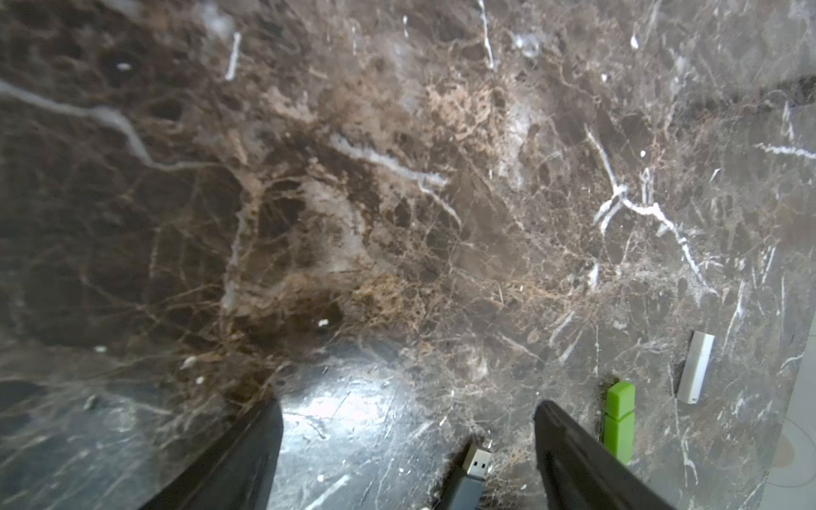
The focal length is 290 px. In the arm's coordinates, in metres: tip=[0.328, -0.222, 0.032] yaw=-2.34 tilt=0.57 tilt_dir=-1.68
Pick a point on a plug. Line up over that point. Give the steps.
Plug: pixel (477, 461)
Going straight down, the gripper lands at: (380, 382)
Offset right in the picture ≈ 0.048 m
Offset up in the picture ≈ -0.050 m
Picture right, in the arm's axes = (cos(yaw), sin(yaw)) = (cos(-2.34), sin(-2.34)) = (-0.696, -0.718)
Picture up, in the arm's axes = (-sin(yaw), cos(yaw)) = (0.718, -0.696)
Move = offset right · picture right + offset up · picture up = 0.048 · (-0.696, -0.718) + (-0.050) · (0.718, -0.696) = (-0.069, 0.000) m
New position = tip + move = (0.328, -0.222) + (-0.069, 0.000) = (0.259, -0.222) m
Length of the move = √((-0.069)² + 0.000²) = 0.069 m
Lined up to begin with (within 0.02 m)? 0.069 ≥ 0.02, so no
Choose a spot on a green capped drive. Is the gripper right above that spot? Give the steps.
Green capped drive: pixel (621, 419)
Going straight down, the gripper lands at: (380, 382)
Offset right in the picture ≈ 0.164 m
Offset up in the picture ≈ -0.063 m
Picture right, in the arm's axes = (cos(yaw), sin(yaw)) = (cos(-2.34), sin(-2.34)) = (-0.696, -0.718)
Picture up, in the arm's axes = (-sin(yaw), cos(yaw)) = (0.718, -0.696)
Move = offset right · picture right + offset up · picture up = 0.164 · (-0.696, -0.718) + (-0.063) · (0.718, -0.696) = (-0.159, -0.074) m
New position = tip + move = (0.328, -0.222) + (-0.159, -0.074) = (0.169, -0.296) m
Length of the move = √((-0.159)² + (-0.074)²) = 0.175 m
Lined up (within 0.02 m)? 0.175 ≥ 0.02, so no
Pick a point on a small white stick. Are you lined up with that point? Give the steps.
Small white stick: pixel (698, 372)
Going straight down, the gripper lands at: (380, 382)
Offset right in the picture ≈ 0.271 m
Offset up in the picture ≈ -0.059 m, ignoring height (the point only appears above the landing spot because of the viewpoint)
Picture right, in the arm's axes = (cos(yaw), sin(yaw)) = (cos(-2.34), sin(-2.34)) = (-0.696, -0.718)
Picture up, in the arm's axes = (-sin(yaw), cos(yaw)) = (0.718, -0.696)
Move = offset right · picture right + offset up · picture up = 0.271 · (-0.696, -0.718) + (-0.059) · (0.718, -0.696) = (-0.231, -0.154) m
New position = tip + move = (0.328, -0.222) + (-0.231, -0.154) = (0.097, -0.376) m
Length of the move = √((-0.231)² + (-0.154)²) = 0.278 m
Lined up (within 0.02 m)? 0.278 ≥ 0.02, so no
